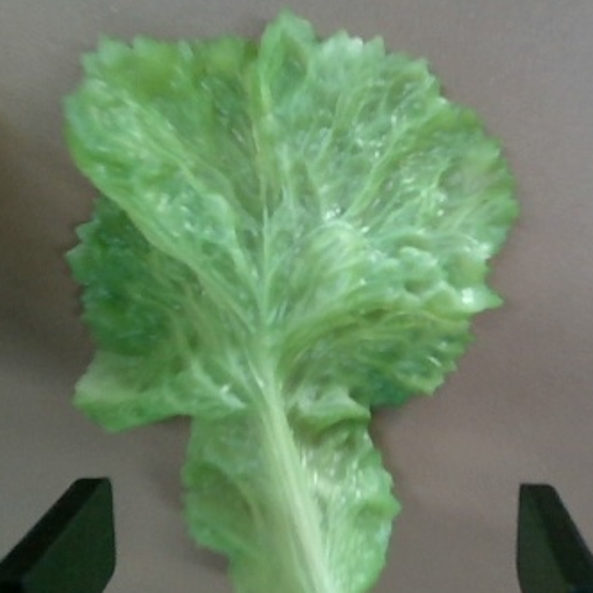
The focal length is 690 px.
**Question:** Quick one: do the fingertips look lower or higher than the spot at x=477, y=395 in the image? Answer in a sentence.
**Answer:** The fingertips are lower in the image.

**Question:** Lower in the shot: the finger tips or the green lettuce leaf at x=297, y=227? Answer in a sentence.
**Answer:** In the shot, the finger tips appear lower than the green lettuce leaf at x=297, y=227.

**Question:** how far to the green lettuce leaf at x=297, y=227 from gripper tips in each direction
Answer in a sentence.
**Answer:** You'd move 0.2 inches to the left, 2.5 inches up and 0.6 inches forward.

